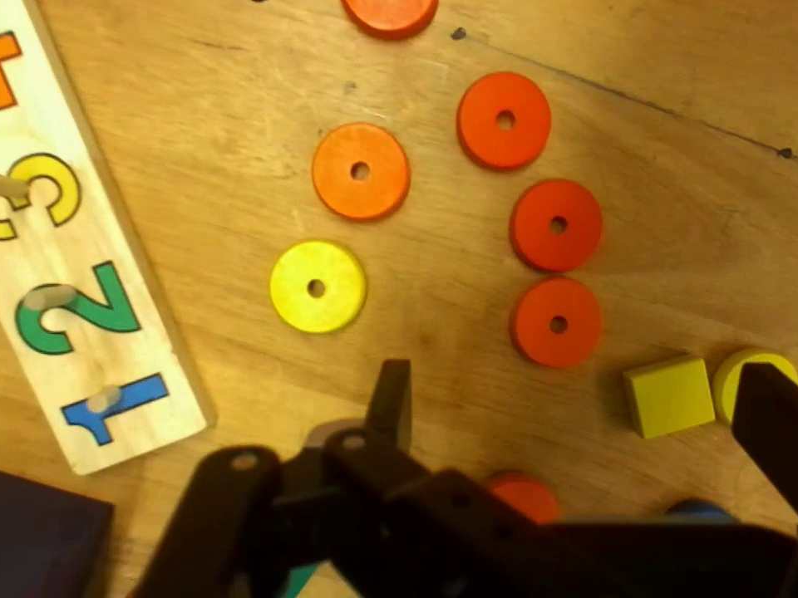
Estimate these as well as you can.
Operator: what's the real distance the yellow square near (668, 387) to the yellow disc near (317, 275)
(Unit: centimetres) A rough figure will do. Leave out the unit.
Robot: 15
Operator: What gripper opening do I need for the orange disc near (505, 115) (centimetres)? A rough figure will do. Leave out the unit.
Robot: 4
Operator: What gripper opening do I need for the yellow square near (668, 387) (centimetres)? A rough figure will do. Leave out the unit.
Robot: 3
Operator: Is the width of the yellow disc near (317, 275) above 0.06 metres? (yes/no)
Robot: No.
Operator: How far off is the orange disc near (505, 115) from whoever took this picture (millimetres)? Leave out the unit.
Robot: 238
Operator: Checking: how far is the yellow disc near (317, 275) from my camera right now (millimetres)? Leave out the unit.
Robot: 234
